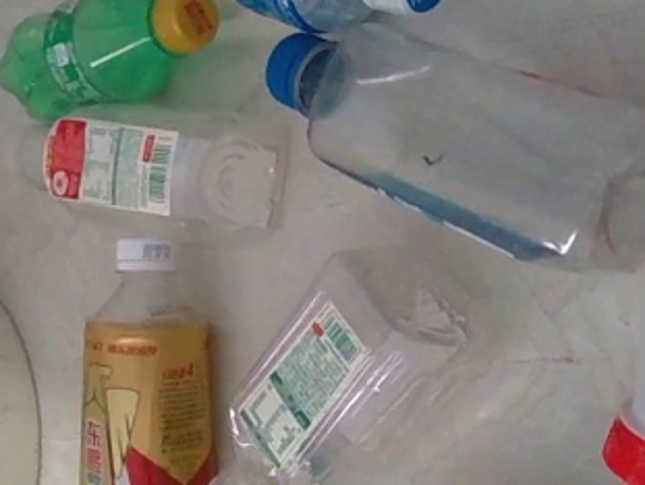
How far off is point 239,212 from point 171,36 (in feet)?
0.296

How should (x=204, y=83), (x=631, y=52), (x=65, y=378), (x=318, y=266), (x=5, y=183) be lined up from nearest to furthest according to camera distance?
(x=631, y=52)
(x=318, y=266)
(x=204, y=83)
(x=65, y=378)
(x=5, y=183)

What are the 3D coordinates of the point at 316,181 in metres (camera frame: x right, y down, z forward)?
(-0.004, -0.027, 0.385)

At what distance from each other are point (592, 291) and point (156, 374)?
7.91 inches

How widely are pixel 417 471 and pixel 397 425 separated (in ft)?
0.069

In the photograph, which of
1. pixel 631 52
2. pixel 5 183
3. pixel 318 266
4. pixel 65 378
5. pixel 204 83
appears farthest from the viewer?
pixel 5 183

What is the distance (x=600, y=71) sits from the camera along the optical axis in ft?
0.981

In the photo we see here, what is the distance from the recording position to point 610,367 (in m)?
0.292

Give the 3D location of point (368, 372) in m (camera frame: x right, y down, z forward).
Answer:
(0.016, 0.045, 0.286)

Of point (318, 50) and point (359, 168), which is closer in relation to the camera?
point (359, 168)

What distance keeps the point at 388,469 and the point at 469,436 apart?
0.145 feet

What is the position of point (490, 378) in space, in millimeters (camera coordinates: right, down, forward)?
(64, 53, 322)

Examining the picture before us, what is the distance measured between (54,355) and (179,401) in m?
0.192

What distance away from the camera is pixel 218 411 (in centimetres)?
42.4

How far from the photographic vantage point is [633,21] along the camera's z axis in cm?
29.2

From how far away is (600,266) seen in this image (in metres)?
0.256

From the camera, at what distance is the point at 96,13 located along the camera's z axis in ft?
1.353

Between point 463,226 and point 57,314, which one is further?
point 57,314

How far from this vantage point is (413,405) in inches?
13.63

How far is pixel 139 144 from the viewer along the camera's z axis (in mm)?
376

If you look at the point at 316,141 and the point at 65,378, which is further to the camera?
the point at 65,378

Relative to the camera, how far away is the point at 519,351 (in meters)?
0.314

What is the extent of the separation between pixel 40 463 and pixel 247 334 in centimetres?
24.9
